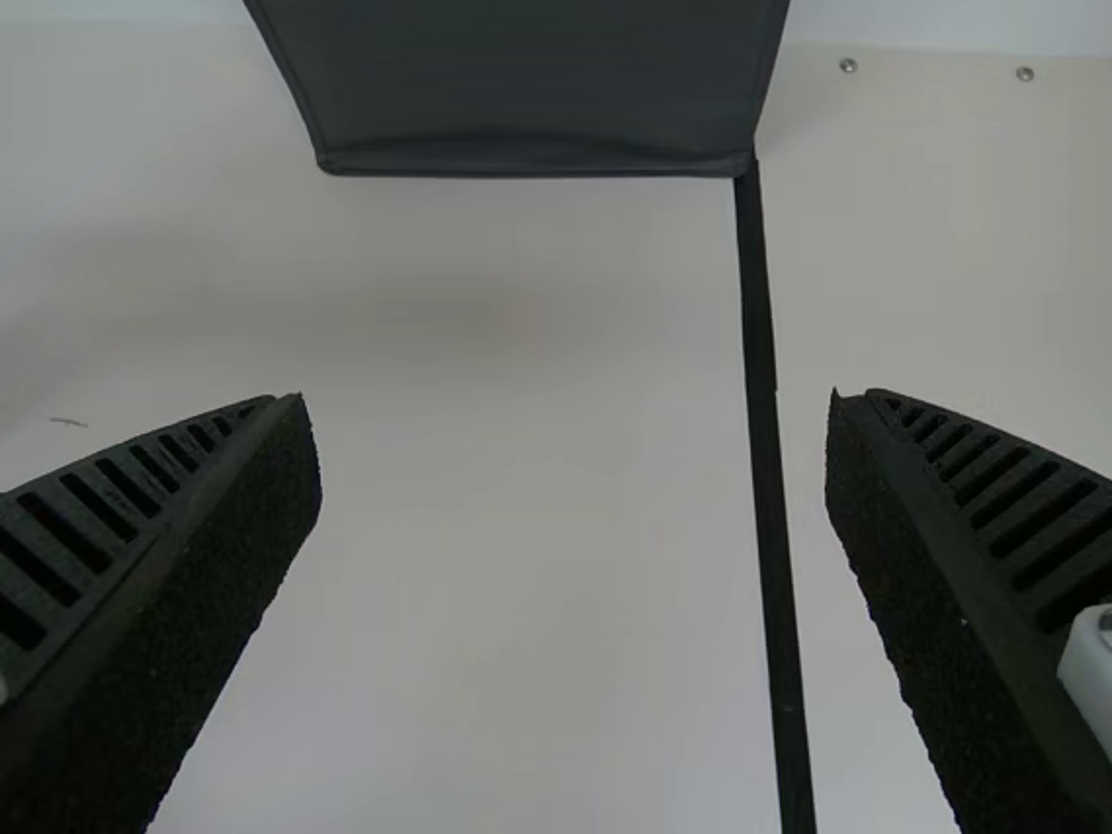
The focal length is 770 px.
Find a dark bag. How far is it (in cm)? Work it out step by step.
Pixel: (454, 34)
Edge pixels: (264, 36), (778, 36)
Span in the image = 778 - 264 = 514 px
True span ~ 28.9 cm
Depth = focal length * true span / span in the image = 770 * 28.9 / 514 = 43.3 cm
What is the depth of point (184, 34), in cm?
57.2
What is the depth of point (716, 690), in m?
0.398
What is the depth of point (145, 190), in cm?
51.3
